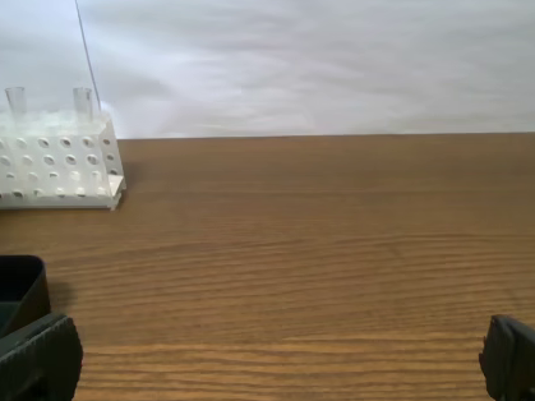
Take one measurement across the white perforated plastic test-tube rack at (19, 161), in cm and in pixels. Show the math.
Actual size ≈ 12.7 cm
Opposite edges: (18, 88), (21, 207)
Size in pixels = sqrt((21 - 18)^2 + (207 - 88)^2) = 119 px
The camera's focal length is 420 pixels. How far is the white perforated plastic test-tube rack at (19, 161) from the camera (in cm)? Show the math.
Depth = focal length * actual size / size in pixels = 420 * 12.7 / 119 = 44.8 cm
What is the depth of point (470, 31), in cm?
56.2
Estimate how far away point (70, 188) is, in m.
0.449
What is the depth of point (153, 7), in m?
0.528
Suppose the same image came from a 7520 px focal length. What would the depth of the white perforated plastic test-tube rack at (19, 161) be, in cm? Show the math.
Depth = focal length * actual size / size in pixels = 7520 * 12.7 / 119 = 802.6 cm
